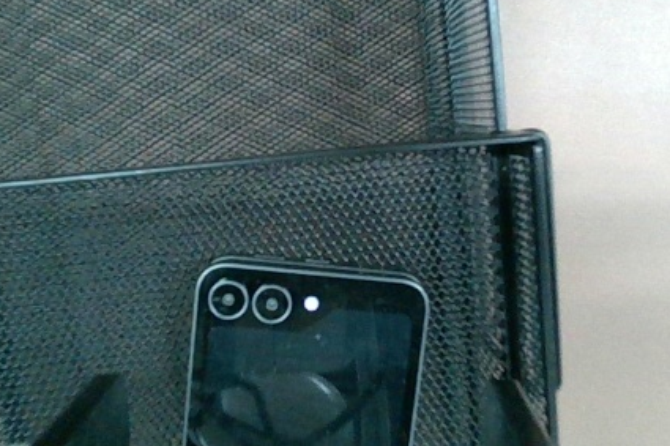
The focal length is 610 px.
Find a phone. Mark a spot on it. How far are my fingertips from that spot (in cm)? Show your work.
Where the fingertips would meet: at (312, 393), depth ≈ 16.4 cm
Phone: at (305, 380), depth ≈ 18.6 cm
Ahead = object depth − fingertip depth = 18.6 − 16.4 = 2.2 cm
Right of the fingertips ≈ -0.4 cm
Down from the fingertips ≈ 0.4 cm
Distance = √(ahead² + right² + down²) = √(2.2² + (-0.4)² + 0.4²) = 2.3 cm
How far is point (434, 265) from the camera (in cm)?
32.5
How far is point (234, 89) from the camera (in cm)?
31.2
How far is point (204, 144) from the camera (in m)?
0.314
